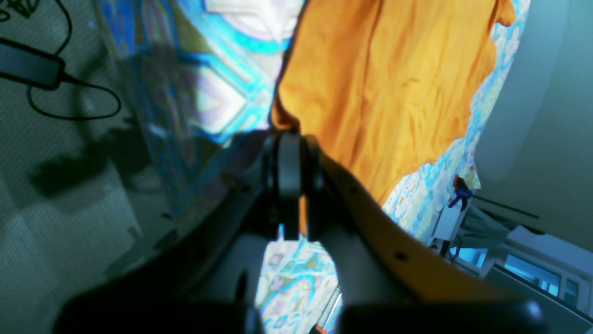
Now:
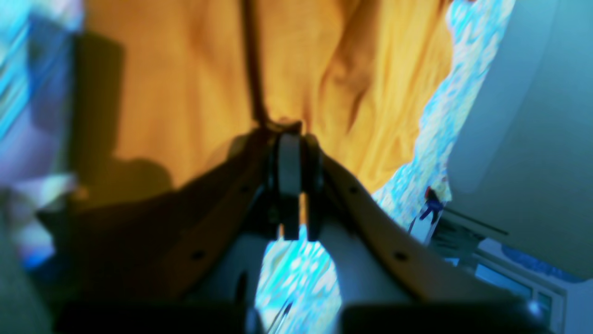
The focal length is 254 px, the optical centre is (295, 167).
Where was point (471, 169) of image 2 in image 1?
[500, 156]
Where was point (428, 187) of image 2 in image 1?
[456, 176]
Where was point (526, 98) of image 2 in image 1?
[553, 85]
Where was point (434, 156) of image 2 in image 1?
[462, 145]
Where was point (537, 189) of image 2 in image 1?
[567, 174]
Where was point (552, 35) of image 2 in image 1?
[577, 23]
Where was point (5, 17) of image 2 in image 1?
[259, 81]
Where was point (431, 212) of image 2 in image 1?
[459, 200]
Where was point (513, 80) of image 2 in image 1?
[539, 68]
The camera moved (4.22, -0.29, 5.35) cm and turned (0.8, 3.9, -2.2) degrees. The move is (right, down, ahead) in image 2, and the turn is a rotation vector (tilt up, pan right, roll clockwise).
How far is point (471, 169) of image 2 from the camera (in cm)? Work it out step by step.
Match in image 1: (500, 156)
Lens distortion: small
Without the rotation = (500, 156) rotated by (-0.8, -3.9, 2.2) degrees = (473, 167)
Shift in x = 473 - 471 = 2 px, too small to triangulate
Estimated depth: about 65.0 cm
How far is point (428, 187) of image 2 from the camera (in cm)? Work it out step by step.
Match in image 1: (456, 176)
Lens distortion: small
Without the rotation = (456, 176) rotated by (-0.8, -3.9, 2.2) degrees = (432, 185)
Shift in x = 432 - 428 = 4 px, too small to triangulate
Estimated depth: about 67.5 cm
